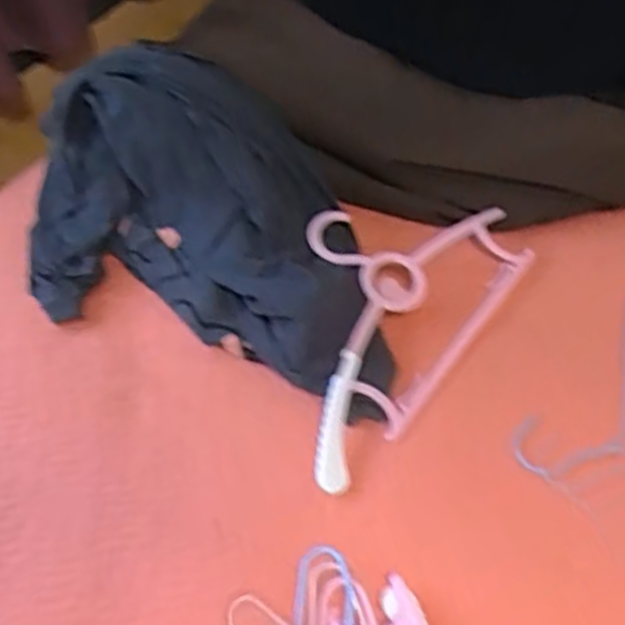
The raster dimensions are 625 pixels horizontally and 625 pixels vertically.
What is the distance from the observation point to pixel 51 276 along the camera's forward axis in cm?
73.6

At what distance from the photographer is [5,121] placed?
1.595 m

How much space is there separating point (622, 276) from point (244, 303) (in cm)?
33.9

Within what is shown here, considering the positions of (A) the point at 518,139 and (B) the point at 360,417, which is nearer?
(B) the point at 360,417

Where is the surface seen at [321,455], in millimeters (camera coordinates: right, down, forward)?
(7, 111, 626)

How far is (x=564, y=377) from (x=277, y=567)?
10.78 inches

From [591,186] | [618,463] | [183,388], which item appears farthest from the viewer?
[591,186]

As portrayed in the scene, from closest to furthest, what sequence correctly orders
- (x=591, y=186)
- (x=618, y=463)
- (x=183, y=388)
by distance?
(x=618, y=463) → (x=183, y=388) → (x=591, y=186)

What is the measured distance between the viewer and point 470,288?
0.709 metres

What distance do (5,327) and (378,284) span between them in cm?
34.3

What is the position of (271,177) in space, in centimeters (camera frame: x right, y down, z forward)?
(-3.6, -11.8, 69.1)

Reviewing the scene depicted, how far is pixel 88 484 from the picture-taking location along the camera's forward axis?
2.120 feet

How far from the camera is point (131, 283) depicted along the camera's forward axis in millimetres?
751

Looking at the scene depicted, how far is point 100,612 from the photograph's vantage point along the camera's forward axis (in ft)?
1.957

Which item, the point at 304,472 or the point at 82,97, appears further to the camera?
the point at 82,97

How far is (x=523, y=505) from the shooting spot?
59.3 centimetres

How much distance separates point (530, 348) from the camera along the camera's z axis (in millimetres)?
675

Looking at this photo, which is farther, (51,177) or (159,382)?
(51,177)

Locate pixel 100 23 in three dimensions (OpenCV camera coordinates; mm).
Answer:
(-435, -594, 1625)

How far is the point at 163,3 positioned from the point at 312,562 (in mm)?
1508

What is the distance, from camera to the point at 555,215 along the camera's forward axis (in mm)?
751

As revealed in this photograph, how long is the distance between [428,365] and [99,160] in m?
0.356

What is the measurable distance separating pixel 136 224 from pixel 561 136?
0.418 m
